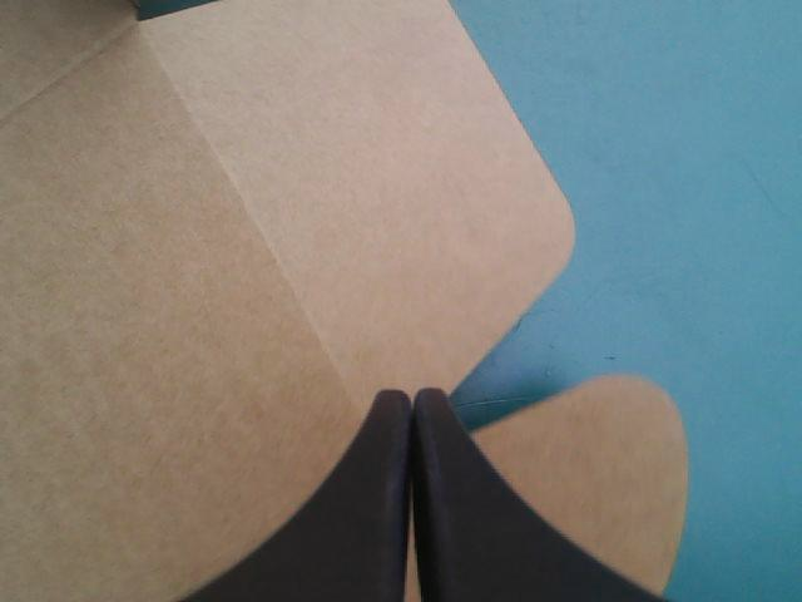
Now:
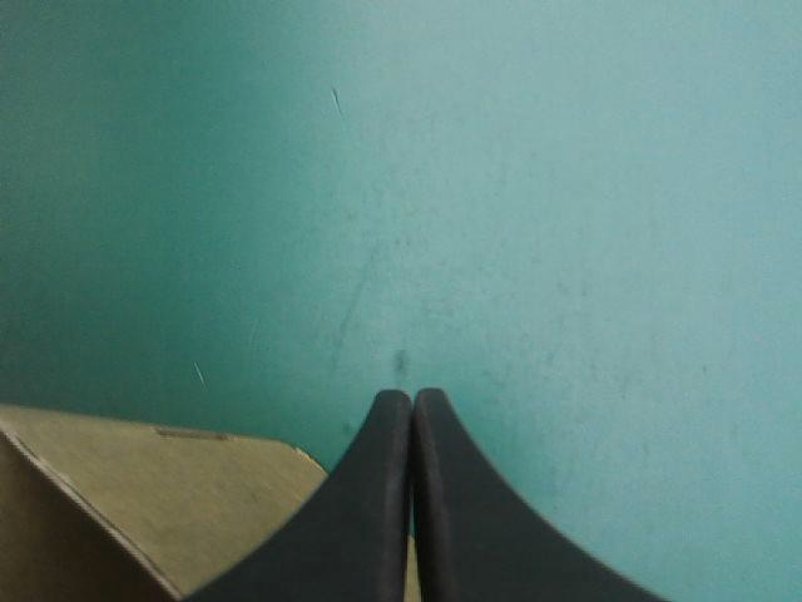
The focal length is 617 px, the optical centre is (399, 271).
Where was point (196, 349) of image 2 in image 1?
out of view
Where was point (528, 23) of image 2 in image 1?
out of view
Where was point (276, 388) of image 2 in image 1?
out of view
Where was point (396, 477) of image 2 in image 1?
on the gripper
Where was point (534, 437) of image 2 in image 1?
out of view
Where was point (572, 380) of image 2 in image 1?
out of view
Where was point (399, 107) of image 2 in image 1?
out of view
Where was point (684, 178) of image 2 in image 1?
out of view
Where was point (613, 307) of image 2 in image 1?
out of view
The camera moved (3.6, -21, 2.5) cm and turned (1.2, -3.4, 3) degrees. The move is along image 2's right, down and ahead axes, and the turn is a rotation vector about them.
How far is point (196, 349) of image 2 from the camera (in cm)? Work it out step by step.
In image 1: out of view, so can't triangulate
Estimated depth ≈ 30.3 cm
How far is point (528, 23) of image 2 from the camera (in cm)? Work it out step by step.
In image 1: out of view, so can't triangulate
Estimated depth ≈ 32.1 cm
